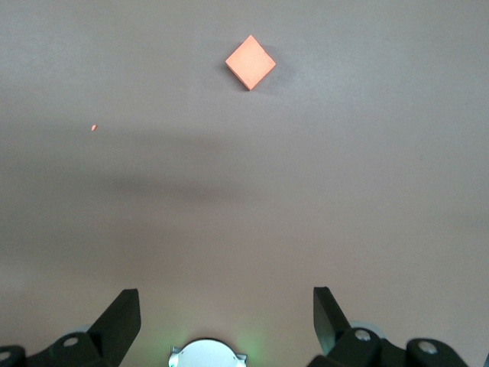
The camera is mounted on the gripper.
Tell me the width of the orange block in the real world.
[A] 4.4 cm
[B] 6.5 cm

[B] 6.5 cm

